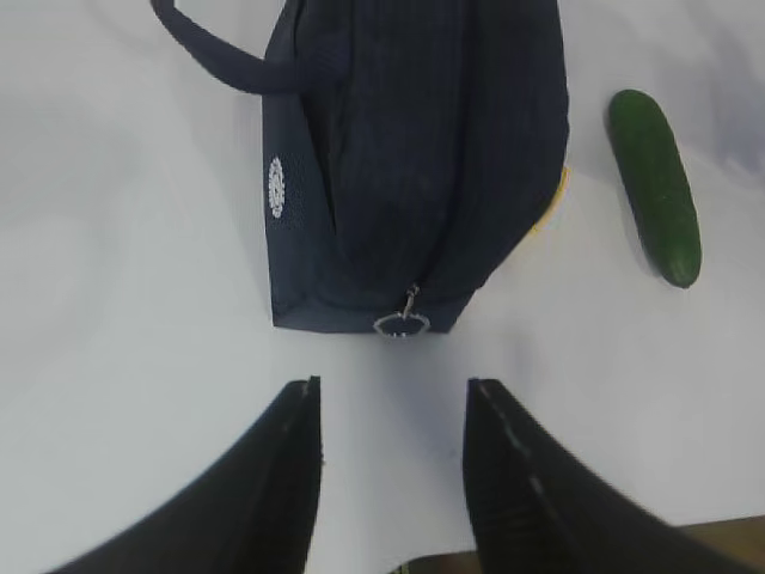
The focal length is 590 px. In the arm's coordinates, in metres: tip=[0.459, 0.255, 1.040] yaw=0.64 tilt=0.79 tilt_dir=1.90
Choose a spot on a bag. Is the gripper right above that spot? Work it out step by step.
Bag: pixel (415, 116)
Going straight down, the gripper lands at: (257, 475)
Offset right in the picture ~ 0.026 m
Offset up in the picture ~ 0.118 m
Picture right, in the arm's axes = (cos(yaw), sin(yaw)) = (cos(0.64), sin(0.64)) = (0.802, 0.597)
Picture up, in the arm's axes = (-sin(yaw), cos(yaw)) = (-0.597, 0.802)
Move = offset right * picture right + offset up * picture up = 0.026 * (0.802, 0.597) + 0.118 * (-0.597, 0.802) = (-0.050, 0.110) m
Target = tip + move = (0.459, 0.255) + (-0.050, 0.110) = (0.409, 0.365) m
Distance to move = sqrt((-0.050)**2 + 0.110**2) = 0.121 m
Lined up (within 0.02 m)? 0.121 >= 0.02, so no
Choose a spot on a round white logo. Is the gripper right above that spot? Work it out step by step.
Round white logo: pixel (275, 172)
Going straight down, the gripper lands at: (257, 475)
Offset right in the picture ~ -0.013 m, after correcting for the viewing angle (in raw pixels, the point is right of the landing spot)
Offset up in the picture ~ 0.158 m
Picture right, in the arm's axes = (cos(yaw), sin(yaw)) = (cos(0.64), sin(0.64)) = (0.802, 0.597)
Picture up, in the arm's axes = (-sin(yaw), cos(yaw)) = (-0.597, 0.802)
Move = offset right * picture right + offset up * picture up = -0.013 * (0.802, 0.597) + 0.158 * (-0.597, 0.802) = (-0.105, 0.119) m
Target = tip + move = (0.459, 0.255) + (-0.105, 0.119) = (0.354, 0.374) m
Distance to move = sqrt((-0.105)**2 + 0.119**2) = 0.159 m
Lined up (within 0.02 m)? 0.159 >= 0.02, so no
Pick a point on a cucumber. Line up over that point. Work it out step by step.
Cucumber: pixel (641, 134)
Going straight down, the gripper lands at: (257, 475)
Offset right in the picture ~ 0.273 m
Offset up in the picture ~ 0.259 m
Picture right, in the arm's axes = (cos(yaw), sin(yaw)) = (cos(0.64), sin(0.64)) = (0.802, 0.597)
Picture up, in the arm's axes = (-sin(yaw), cos(yaw)) = (-0.597, 0.802)
Move = offset right * picture right + offset up * picture up = 0.273 * (0.802, 0.597) + 0.259 * (-0.597, 0.802) = (0.064, 0.371) m
Target = tip + move = (0.459, 0.255) + (0.064, 0.371) = (0.523, 0.626) m
Distance to move = sqrt(0.064**2 + 0.371**2) = 0.376 m
Lined up to begin with (within 0.02 m)? 0.376 >= 0.02, so no
